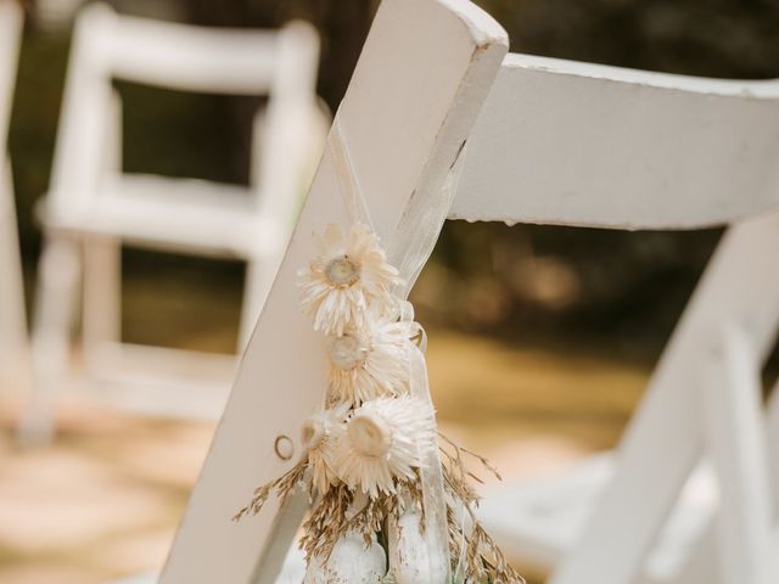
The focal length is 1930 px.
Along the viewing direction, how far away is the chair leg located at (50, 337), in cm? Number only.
364.0

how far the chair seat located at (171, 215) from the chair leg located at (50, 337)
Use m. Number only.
0.404

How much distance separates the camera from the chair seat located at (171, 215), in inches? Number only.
134.5

